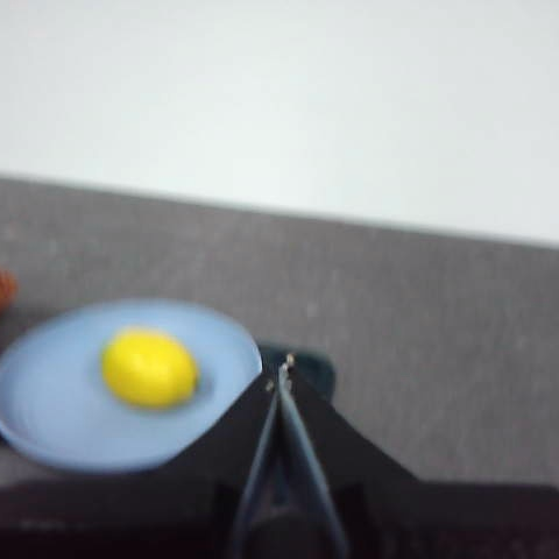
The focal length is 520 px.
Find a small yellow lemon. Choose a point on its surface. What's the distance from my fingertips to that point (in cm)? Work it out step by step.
Where the fingertips would meet: pixel (283, 403), depth ≈ 12.3 cm
Small yellow lemon: pixel (150, 368), depth ≈ 37.4 cm
Forward = object depth − fingertip depth = 37.4 − 12.3 = 25.1 cm
Right of the fingertips ≈ -9.3 cm
Down from the fingertips ≈ 3.5 cm
Distance = √(forward² + right² + down²) = √(25.1² + (-9.3)² + 3.5²) = 27.0 cm
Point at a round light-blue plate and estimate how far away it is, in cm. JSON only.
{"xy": [39, 402], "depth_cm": 39.3}
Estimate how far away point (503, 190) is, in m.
0.724
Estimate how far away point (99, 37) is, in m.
0.726
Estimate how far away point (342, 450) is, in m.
0.089
